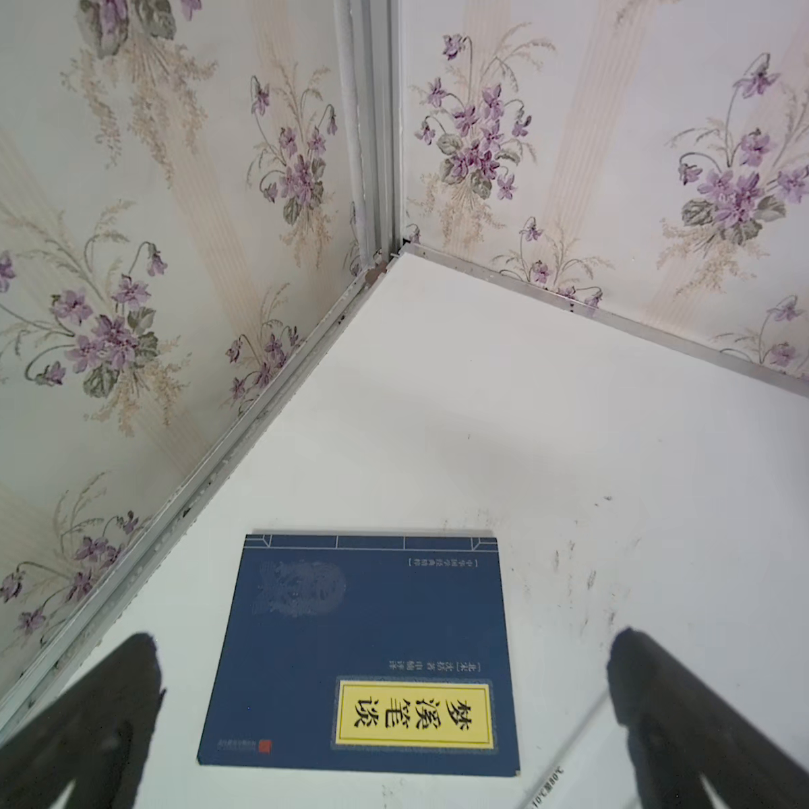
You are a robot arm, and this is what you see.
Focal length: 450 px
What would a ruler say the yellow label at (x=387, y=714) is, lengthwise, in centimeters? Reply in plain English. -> About 9.0 cm.
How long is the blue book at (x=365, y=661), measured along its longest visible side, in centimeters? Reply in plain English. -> 18.2 cm, roughly.
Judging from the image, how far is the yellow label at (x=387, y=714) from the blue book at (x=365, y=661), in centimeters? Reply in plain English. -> It's about 3.0 cm.
